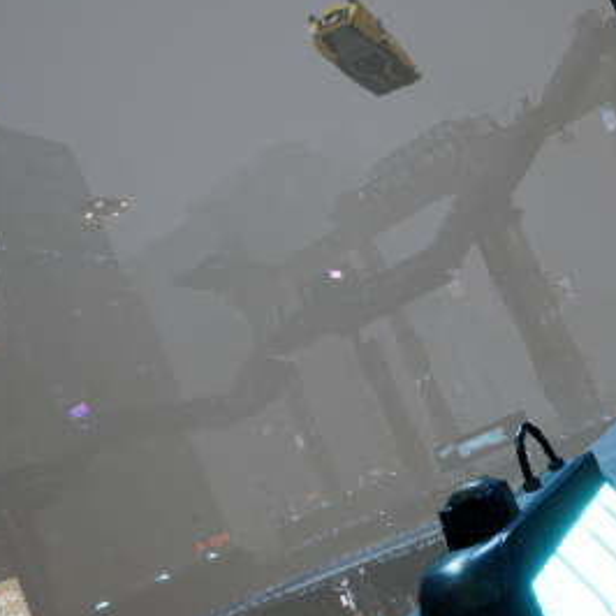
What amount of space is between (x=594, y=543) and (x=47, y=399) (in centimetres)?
7137

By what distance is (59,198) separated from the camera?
8565cm

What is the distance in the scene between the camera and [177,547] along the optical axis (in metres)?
71.6

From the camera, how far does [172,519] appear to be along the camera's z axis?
246ft

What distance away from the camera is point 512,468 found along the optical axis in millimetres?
54098

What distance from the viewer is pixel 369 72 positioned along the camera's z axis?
2256 cm

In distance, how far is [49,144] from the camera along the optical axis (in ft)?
291

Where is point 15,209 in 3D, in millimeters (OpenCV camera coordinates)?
(-27047, -8897, 79892)

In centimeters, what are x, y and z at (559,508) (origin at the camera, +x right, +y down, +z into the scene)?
(63, 51, 174)

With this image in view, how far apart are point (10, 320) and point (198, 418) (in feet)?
57.0

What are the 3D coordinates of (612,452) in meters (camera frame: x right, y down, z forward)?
(2.63, 1.25, 5.93)

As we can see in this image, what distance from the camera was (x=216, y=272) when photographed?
268 ft

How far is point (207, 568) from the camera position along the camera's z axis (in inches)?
2370

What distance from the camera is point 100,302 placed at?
80.7 meters

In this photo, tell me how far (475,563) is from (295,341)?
68.6 metres
